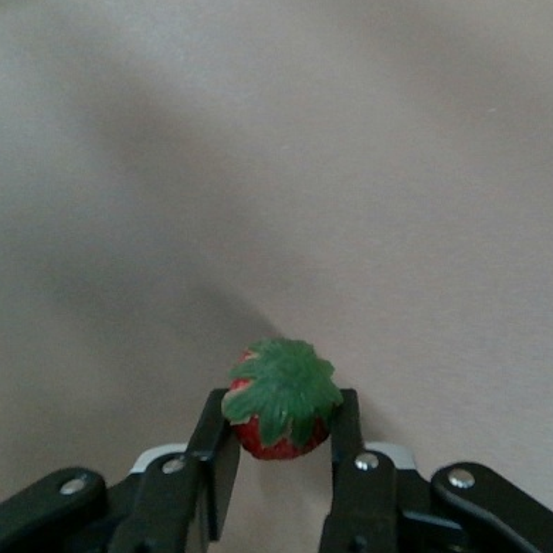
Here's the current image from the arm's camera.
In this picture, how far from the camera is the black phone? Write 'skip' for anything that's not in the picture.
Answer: skip
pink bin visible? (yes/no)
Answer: no
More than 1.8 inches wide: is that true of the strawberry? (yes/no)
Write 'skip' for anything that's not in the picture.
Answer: no
